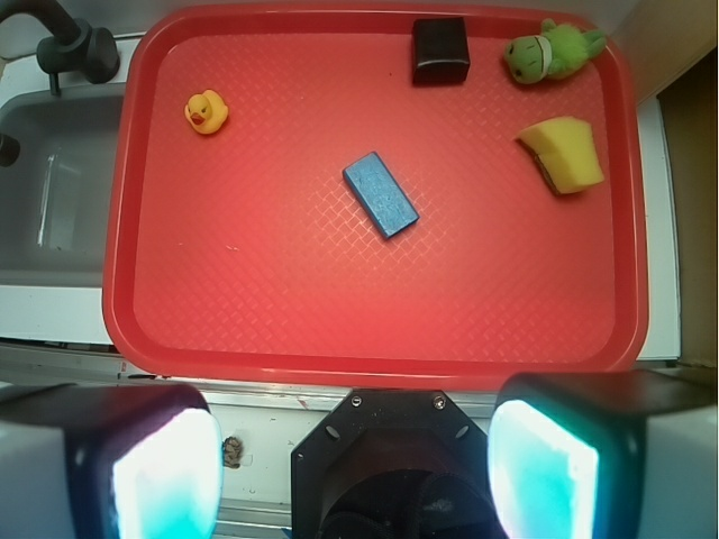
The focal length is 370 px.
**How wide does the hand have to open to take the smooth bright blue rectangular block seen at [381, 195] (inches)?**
roughly 1.2 inches

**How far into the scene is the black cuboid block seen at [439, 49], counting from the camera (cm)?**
I'd say 27.6 centimetres.

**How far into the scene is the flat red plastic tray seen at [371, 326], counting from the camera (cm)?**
Maybe 28.0 centimetres.

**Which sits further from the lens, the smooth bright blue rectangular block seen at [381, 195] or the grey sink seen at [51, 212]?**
Probably the grey sink.

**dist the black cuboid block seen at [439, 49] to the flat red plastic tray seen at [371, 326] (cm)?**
My estimate is 21.8 centimetres.

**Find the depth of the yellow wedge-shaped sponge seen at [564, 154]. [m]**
Around 0.258 metres.

